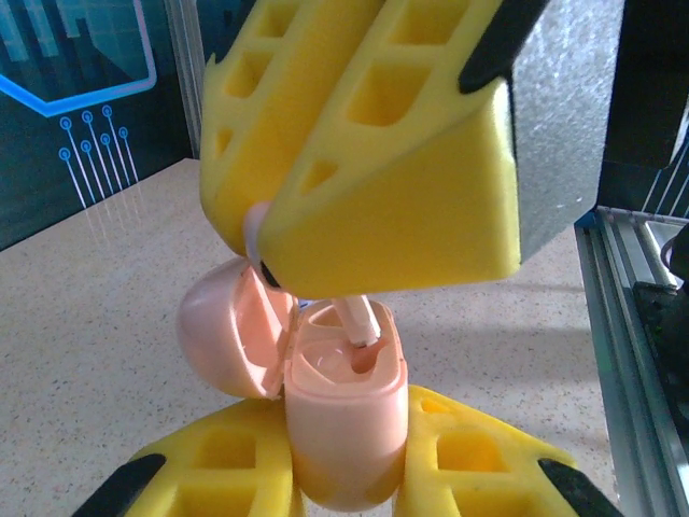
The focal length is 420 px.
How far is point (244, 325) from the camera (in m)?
0.062
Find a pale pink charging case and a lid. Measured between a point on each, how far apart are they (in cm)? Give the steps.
Pale pink charging case: at (248, 339), depth: about 6.2 cm
Lid: at (235, 323), depth: about 6.0 cm
Difference in the image plane: about 0.3 cm
Depth difference = 6.2 - 6.0 = 0.2 cm
Distance = sqrt(difference in the image plane^2 + depth difference^2) = sqrt(0.3^2 + 0.2^2) = 0.4 cm
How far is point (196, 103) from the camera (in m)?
0.795
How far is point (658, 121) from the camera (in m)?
0.087
